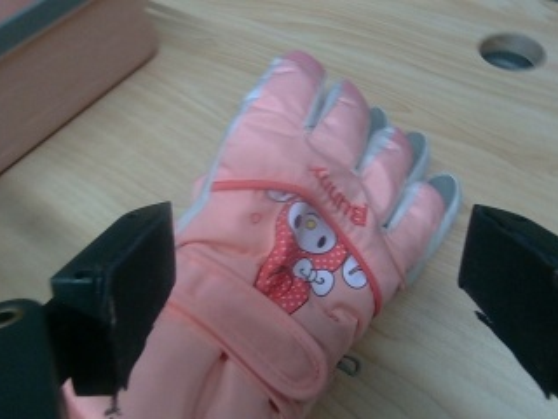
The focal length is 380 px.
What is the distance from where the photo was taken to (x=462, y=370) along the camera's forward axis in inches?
7.31

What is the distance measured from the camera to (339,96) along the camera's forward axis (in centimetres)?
18.2

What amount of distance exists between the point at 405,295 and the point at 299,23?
0.899ft

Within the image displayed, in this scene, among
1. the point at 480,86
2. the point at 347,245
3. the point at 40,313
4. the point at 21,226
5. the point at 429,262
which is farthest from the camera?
the point at 480,86

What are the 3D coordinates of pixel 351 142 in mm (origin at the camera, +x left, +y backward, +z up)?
(-33, -170, 30)

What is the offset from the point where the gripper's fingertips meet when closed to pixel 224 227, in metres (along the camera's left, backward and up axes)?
(0.030, -0.031, 0.000)

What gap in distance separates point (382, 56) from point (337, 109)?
0.177 metres

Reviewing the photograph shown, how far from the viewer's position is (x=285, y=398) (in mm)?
127

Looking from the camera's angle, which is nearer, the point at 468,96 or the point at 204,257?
the point at 204,257

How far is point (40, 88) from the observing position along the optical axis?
0.280 m

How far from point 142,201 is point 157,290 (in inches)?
7.53

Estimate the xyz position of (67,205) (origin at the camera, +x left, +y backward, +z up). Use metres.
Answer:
(0.150, -0.268, 0.003)

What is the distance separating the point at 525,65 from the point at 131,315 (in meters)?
0.366

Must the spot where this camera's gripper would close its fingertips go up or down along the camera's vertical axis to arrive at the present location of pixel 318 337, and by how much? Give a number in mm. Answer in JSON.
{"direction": "down", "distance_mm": 39}

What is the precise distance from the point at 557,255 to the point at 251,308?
9.2cm

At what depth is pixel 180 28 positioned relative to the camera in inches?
14.73

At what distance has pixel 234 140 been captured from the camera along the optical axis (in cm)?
15.5

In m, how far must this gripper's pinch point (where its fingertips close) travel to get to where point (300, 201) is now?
0.036

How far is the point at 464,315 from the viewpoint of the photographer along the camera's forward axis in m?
0.199

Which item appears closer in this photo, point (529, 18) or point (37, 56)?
point (37, 56)

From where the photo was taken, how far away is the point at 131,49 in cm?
32.8

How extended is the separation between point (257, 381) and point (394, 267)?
0.071m

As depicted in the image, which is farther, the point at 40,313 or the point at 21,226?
the point at 21,226

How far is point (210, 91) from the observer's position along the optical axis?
1.043 ft

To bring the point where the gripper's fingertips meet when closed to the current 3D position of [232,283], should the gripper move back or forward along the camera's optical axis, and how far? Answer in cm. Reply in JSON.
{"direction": "forward", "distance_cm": 2.4}

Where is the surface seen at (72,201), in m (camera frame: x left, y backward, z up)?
(0.147, -0.269, 0.006)

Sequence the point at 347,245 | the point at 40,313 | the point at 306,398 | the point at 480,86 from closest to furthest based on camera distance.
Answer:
the point at 40,313 < the point at 306,398 < the point at 347,245 < the point at 480,86
